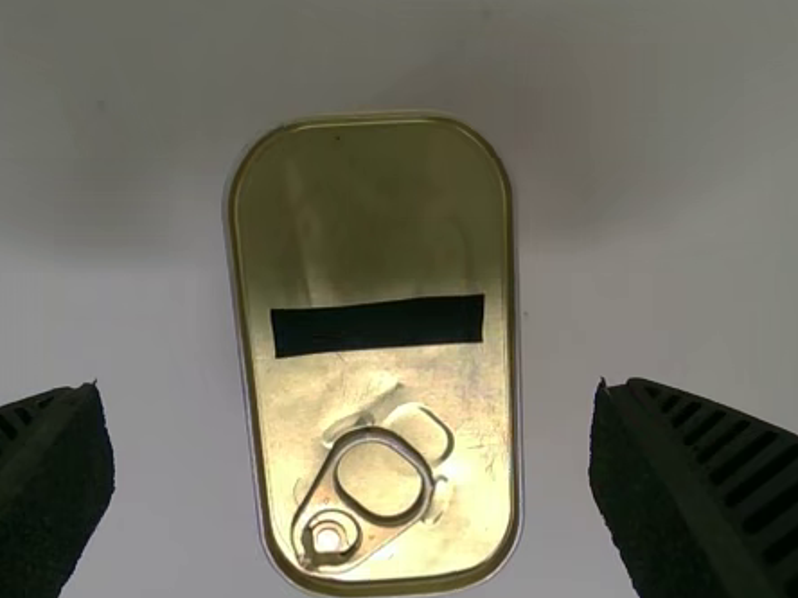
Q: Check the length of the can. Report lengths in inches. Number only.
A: 4.0
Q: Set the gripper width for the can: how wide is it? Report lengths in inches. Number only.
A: 2.3
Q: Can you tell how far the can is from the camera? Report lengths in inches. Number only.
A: 5.6
